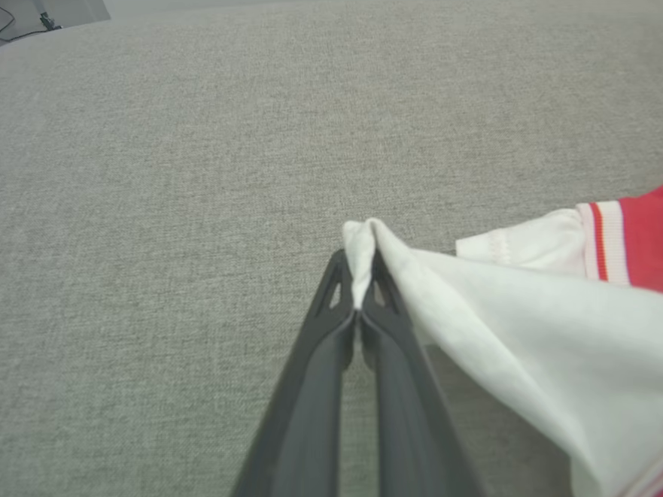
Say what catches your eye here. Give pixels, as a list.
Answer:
- white sleeve (539,314)

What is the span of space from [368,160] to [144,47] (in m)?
0.192

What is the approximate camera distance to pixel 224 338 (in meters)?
0.124

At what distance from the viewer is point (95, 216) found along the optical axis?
0.157 m

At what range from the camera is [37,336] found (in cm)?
12.9

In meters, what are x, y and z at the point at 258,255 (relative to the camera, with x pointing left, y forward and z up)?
(0.028, 0.141, -0.002)

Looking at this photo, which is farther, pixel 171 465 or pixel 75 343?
pixel 75 343

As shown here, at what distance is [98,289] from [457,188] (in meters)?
0.146

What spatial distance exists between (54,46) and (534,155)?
33.8cm

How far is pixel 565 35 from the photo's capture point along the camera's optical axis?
0.226m

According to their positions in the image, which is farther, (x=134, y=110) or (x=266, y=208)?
(x=134, y=110)

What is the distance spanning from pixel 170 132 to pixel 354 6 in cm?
18.3

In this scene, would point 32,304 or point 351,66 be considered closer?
point 32,304

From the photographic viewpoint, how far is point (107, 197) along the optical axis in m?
0.162

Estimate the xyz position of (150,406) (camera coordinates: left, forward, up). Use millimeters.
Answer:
(56, 115, -49)

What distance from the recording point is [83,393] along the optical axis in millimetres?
118

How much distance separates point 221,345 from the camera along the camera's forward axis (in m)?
0.123

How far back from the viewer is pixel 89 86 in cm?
21.8
